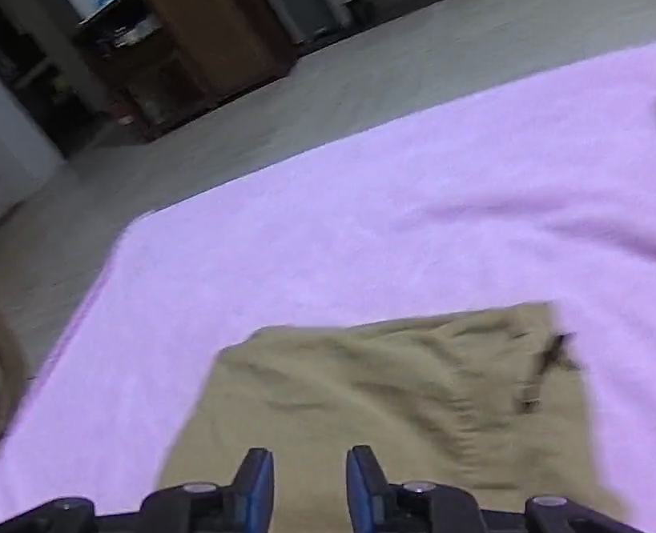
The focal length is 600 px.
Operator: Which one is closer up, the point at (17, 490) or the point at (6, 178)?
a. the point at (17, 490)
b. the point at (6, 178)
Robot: a
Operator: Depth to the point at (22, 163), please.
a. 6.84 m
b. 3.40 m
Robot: b
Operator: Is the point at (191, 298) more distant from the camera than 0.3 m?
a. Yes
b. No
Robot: a
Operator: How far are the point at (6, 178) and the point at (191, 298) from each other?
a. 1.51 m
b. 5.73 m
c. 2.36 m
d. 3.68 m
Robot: d
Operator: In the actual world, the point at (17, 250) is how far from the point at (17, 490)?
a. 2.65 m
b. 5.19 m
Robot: a
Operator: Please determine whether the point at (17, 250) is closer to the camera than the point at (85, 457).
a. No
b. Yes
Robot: a
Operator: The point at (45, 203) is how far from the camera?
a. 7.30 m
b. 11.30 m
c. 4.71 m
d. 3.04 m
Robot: d
